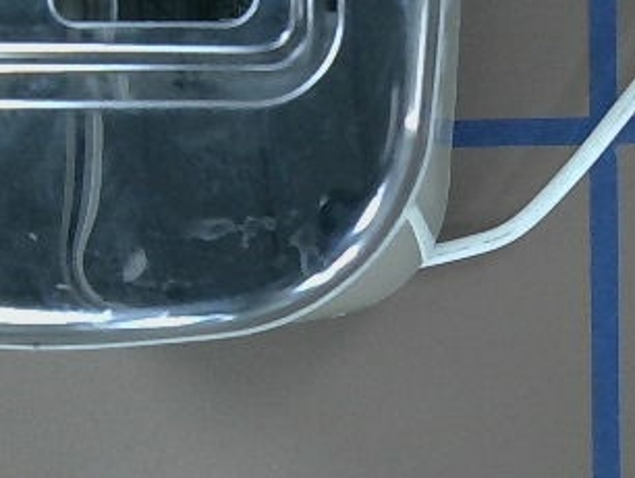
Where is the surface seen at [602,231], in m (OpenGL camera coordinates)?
(0.102, 0.003, -0.339)

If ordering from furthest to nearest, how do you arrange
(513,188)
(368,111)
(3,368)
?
(3,368) > (513,188) > (368,111)

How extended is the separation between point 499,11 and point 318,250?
204mm

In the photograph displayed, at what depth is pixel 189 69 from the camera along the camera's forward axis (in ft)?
0.582

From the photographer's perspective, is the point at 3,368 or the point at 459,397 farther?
the point at 3,368

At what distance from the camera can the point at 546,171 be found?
0.342 meters

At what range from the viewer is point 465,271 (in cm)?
34.6

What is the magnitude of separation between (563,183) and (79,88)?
199 millimetres

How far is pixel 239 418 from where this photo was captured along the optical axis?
35.6 centimetres

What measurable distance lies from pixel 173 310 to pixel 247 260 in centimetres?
1.7

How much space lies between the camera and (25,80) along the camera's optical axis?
18.1cm

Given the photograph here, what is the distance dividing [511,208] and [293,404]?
0.350ft

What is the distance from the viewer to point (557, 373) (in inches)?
13.35

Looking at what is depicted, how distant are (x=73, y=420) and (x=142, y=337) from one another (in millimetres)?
199

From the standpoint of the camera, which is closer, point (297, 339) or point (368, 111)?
point (368, 111)

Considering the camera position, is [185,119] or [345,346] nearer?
[185,119]

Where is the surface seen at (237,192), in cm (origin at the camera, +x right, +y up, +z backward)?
(-1.4, 0.8, -17.5)

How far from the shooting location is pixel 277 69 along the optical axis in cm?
17.5

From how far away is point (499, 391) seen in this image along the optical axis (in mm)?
342

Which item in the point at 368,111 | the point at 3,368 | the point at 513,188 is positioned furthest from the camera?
the point at 3,368

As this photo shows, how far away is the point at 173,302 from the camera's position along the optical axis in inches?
6.99

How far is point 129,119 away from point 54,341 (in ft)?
0.143

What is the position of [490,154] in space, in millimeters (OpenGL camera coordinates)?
(62, 30, -346)
